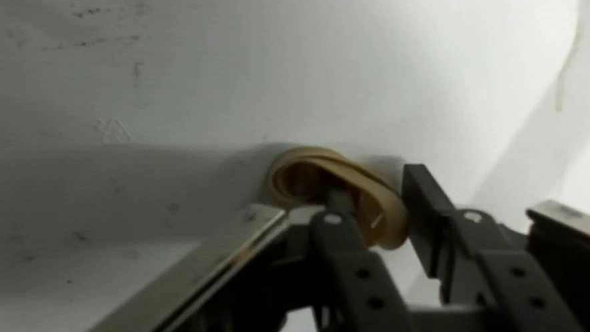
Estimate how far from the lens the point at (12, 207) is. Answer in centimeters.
Estimated at 18.0 cm.
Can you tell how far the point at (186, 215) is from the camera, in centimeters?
18.2 cm.
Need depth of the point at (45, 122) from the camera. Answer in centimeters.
About 17.1 cm from the camera.
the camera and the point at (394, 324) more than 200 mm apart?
no
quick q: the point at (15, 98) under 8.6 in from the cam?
yes
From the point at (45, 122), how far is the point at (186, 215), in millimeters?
Straight line: 59 mm.
